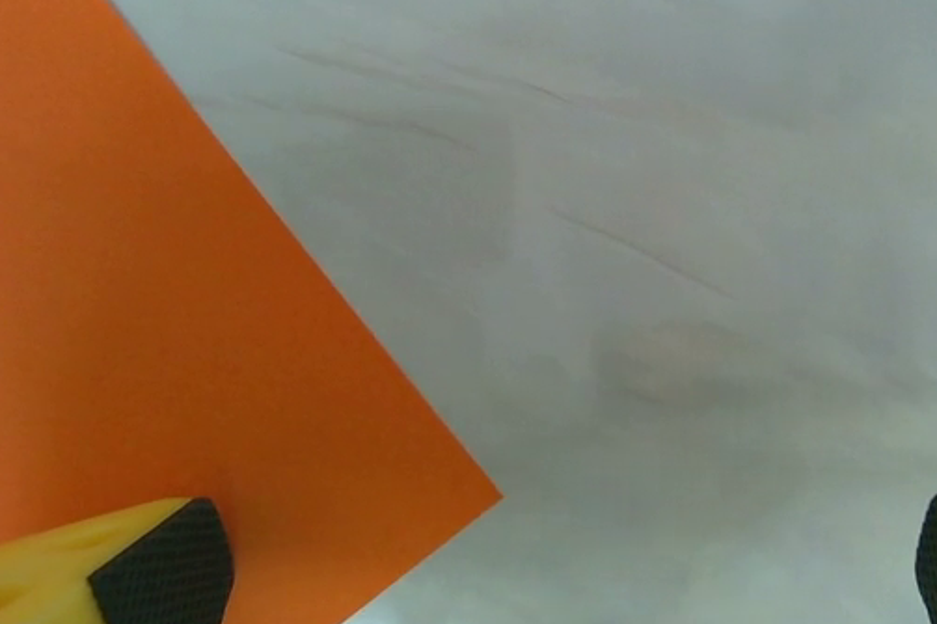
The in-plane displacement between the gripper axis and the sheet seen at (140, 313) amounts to 5.3 centimeters to the left and 2.7 centimeters up.
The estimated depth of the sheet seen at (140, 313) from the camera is 8.9 centimeters.
